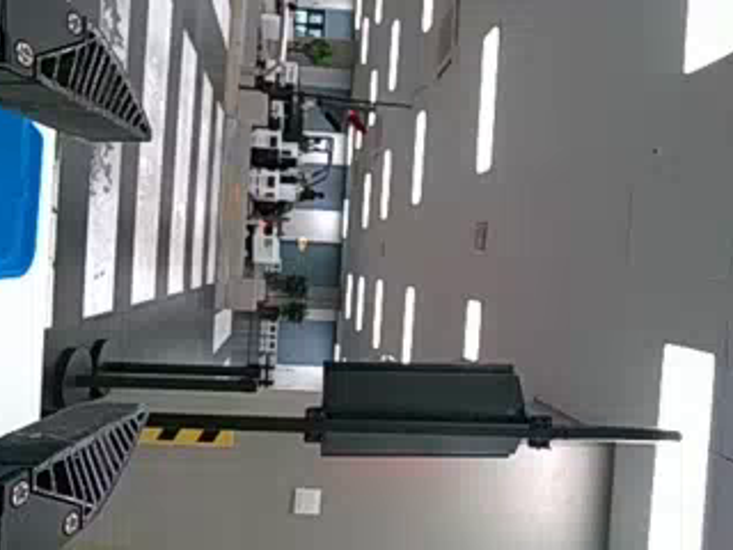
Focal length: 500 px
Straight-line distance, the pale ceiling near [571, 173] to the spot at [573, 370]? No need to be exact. 4 feet
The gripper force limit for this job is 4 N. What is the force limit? 4 N
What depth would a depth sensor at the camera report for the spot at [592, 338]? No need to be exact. 9 feet
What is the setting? It is a large indoor space with work areas in the background.
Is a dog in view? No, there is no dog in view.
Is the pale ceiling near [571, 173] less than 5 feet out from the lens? No
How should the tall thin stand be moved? Hold the pole steady and keep it upright.
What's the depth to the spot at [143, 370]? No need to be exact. 8 feet
